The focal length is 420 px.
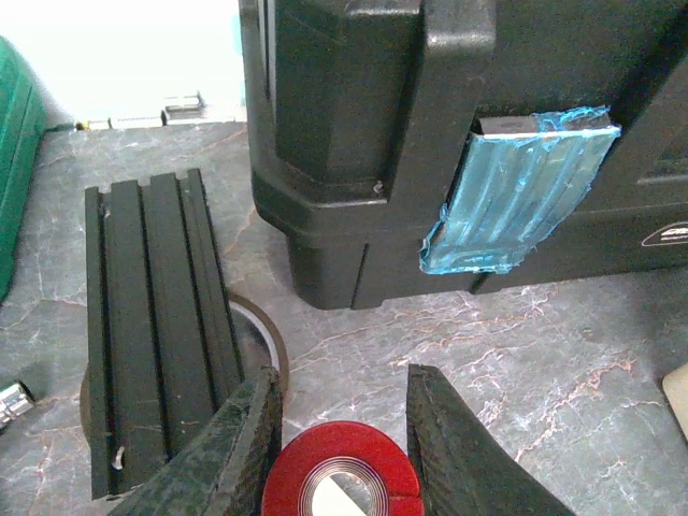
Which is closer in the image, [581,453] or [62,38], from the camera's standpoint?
[581,453]

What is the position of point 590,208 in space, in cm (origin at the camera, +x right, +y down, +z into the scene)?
(8.5, -1.9, 14.7)

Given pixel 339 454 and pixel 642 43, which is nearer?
pixel 339 454

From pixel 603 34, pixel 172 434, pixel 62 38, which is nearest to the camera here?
pixel 603 34

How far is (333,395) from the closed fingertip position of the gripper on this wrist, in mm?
123

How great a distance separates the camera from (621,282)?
10.23 inches

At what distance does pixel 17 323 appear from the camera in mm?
220

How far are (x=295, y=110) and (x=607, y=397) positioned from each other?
0.707ft

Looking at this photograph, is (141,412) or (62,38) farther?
(62,38)

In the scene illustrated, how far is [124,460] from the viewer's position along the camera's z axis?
0.522ft

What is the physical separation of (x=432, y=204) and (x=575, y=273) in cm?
15.0

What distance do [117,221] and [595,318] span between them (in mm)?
273

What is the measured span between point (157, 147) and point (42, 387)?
0.552 ft

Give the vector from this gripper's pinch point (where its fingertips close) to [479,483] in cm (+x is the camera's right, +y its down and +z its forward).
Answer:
(1.6, -0.5, -4.2)

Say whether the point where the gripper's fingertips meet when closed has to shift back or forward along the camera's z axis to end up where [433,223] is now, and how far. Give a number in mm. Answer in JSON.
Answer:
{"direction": "forward", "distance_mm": 46}

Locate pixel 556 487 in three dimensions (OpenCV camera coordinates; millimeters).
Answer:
(97, 106, 196)

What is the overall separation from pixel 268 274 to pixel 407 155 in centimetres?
14.9

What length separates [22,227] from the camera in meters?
0.252

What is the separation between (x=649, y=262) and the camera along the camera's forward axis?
0.793 ft

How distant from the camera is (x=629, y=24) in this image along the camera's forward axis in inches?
3.98

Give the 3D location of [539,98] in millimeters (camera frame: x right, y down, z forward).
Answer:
(52, -45, 115)

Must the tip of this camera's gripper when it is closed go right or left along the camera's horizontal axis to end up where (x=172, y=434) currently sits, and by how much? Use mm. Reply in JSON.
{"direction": "left", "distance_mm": 72}

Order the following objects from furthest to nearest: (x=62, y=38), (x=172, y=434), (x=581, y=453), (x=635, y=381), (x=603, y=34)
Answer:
(x=62, y=38) → (x=635, y=381) → (x=581, y=453) → (x=172, y=434) → (x=603, y=34)

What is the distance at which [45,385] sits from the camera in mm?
203

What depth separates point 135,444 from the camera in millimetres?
160

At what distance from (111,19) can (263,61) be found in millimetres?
194

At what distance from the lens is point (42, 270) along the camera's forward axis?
0.775 ft
